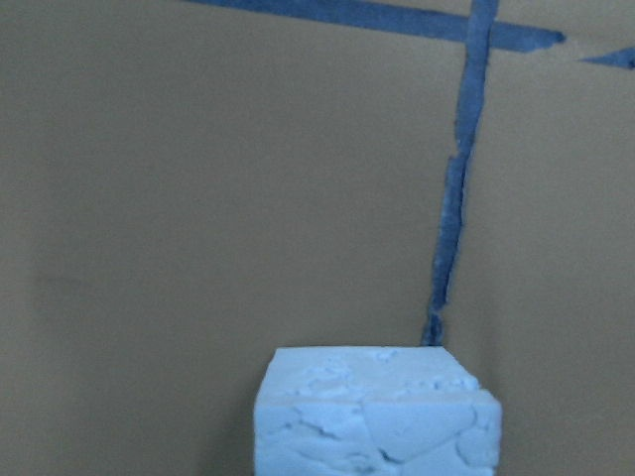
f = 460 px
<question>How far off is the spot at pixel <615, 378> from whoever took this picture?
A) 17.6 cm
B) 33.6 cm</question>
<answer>A</answer>
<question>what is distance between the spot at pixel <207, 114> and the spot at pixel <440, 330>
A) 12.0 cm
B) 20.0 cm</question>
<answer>A</answer>
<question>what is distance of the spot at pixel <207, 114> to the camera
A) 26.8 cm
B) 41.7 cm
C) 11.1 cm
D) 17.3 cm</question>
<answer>D</answer>
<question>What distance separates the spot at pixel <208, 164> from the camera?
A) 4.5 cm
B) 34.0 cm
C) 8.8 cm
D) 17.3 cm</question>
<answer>D</answer>
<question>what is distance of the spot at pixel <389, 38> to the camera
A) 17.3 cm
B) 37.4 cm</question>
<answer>A</answer>
